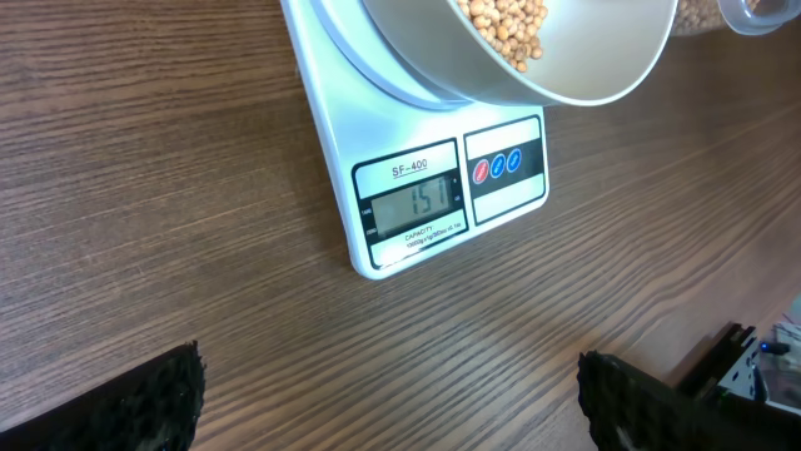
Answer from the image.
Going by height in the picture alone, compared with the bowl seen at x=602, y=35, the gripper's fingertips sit lower.
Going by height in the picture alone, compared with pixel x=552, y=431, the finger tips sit higher.
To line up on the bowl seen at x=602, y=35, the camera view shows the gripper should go up.
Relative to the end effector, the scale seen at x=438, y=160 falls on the right.
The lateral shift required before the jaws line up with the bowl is 0.101 metres right.
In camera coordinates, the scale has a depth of 0.219 metres.
